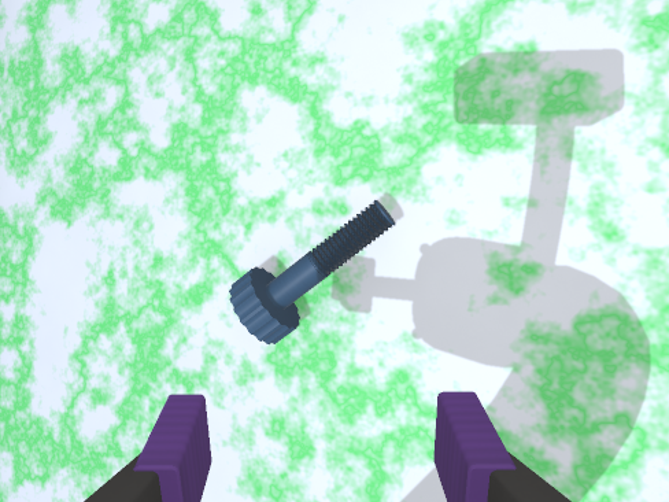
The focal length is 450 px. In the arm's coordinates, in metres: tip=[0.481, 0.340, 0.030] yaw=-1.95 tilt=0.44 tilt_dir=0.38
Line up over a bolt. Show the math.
Bolt: pixel (274, 296)
Going straight down, the gripper lands at: (389, 337)
Offset right in the picture ≈ -0.052 m
Offset up in the picture ≈ 0.022 m
Picture right, in the arm's axes = (cos(yaw), sin(yaw)) = (cos(-1.95), sin(-1.95)) = (-0.370, -0.929)
Picture up, in the arm's axes = (-sin(yaw), cos(yaw)) = (0.929, -0.370)
Move = offset right × picture right + offset up × picture up = -0.052 × (-0.370, -0.929) + 0.022 × (0.929, -0.370) = (0.040, 0.040) m
Target = tip + move = (0.481, 0.340) + (0.040, 0.040) = (0.521, 0.380) m
Distance to move = √(0.040² + 0.040²) = 0.057 m
Lined up before the move (within 0.02 m)? 0.057 ≥ 0.02, so no
